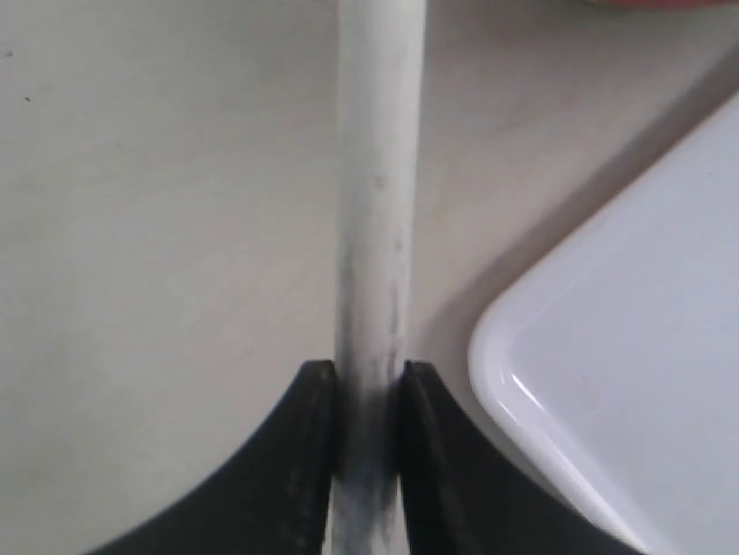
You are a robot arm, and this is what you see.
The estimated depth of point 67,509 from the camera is 8.9 inches.
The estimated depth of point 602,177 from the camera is 8.4 inches.
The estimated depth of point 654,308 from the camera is 8.6 inches.
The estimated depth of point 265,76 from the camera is 8.1 inches.
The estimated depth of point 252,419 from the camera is 8.8 inches.
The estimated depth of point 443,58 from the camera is 8.2 inches.
